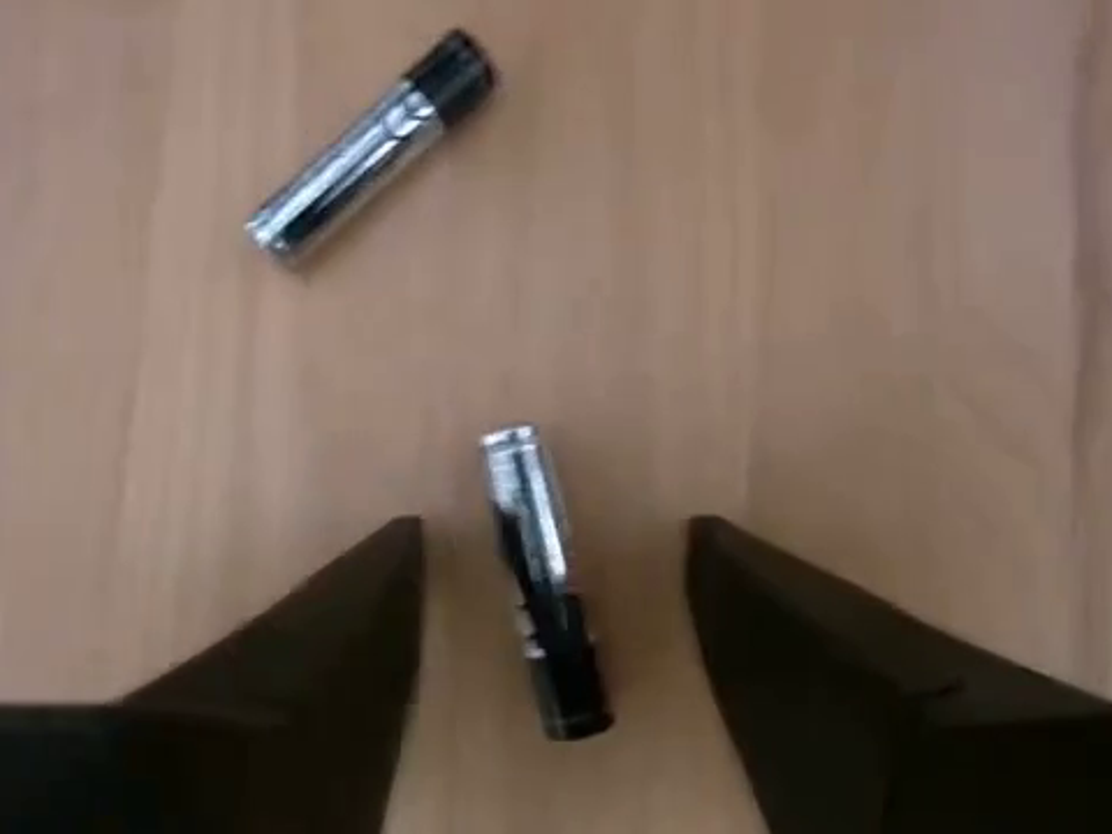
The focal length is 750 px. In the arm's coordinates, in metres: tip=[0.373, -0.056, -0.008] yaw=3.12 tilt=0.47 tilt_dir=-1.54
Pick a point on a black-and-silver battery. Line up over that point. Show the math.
Black-and-silver battery: pixel (527, 501)
Going straight down, the gripper lands at: (569, 555)
Error right in the image ~ -0.006 m
Error up in the image ~ 0.008 m
Image right, in the arm's axes = (cos(yaw), sin(yaw)) = (cos(3.12), sin(3.12)) = (-1.000, 0.022)
Image up, in the arm's axes = (-sin(yaw), cos(yaw)) = (-0.022, -1.000)
Move = error right * image right + error up * image up = -0.006 * (-1.000, 0.022) + 0.008 * (-0.022, -1.000) = (0.006, -0.008) m
New position = tip + move = (0.373, -0.056) + (0.006, -0.008) = (0.379, -0.064) m
Distance to move = sqrt(0.006**2 + (-0.008)**2) = 0.010 m
Lined up already (within 0.02 m)? 0.010 < 0.02, so yes
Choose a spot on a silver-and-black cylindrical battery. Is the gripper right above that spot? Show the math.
Silver-and-black cylindrical battery: pixel (434, 96)
Going straight down, the gripper lands at: (569, 555)
Error right in the image ~ -0.019 m
Error up in the image ~ 0.066 m
Image right, in the arm's axes = (cos(yaw), sin(yaw)) = (cos(3.12), sin(3.12)) = (-1.000, 0.022)
Image up, in the arm's axes = (-sin(yaw), cos(yaw)) = (-0.022, -1.000)
Move = error right * image right + error up * image up = -0.019 * (-1.000, 0.022) + 0.066 * (-0.022, -1.000) = (0.018, -0.066) m
New position = tip + move = (0.373, -0.056) + (0.018, -0.066) = (0.391, -0.122) m
Distance to move = sqrt(0.018**2 + (-0.066)**2) = 0.068 m
Lined up (within 0.02 m)? 0.068 >= 0.02, so no
